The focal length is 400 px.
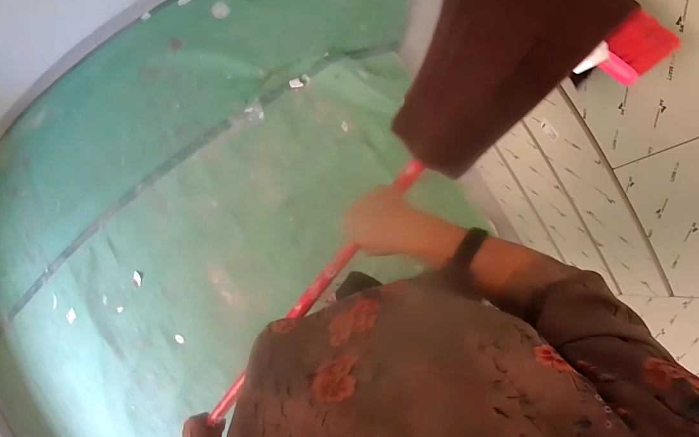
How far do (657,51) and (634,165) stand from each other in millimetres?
378

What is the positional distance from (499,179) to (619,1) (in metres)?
0.918

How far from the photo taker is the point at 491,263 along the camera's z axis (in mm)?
385

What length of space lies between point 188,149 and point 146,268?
46.7 centimetres

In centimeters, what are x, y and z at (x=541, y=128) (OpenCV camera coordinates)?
(48.4, -23.7, 90.5)

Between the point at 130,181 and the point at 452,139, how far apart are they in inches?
54.06

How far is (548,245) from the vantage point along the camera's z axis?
115.2 centimetres

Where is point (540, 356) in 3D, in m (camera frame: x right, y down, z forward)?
(0.116, 0.088, 0.215)

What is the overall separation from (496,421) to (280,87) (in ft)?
4.718

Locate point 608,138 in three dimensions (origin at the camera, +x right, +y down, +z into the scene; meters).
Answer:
(0.543, -0.177, 0.697)

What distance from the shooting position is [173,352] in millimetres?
1347

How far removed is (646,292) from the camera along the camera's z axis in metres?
0.790

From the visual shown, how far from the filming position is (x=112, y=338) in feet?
4.408

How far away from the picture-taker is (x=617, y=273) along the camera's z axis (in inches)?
34.35

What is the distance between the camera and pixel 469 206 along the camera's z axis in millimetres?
1442

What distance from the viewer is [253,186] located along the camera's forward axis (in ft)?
4.638

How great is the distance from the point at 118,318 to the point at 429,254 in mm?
1440

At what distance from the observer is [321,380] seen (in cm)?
27.3
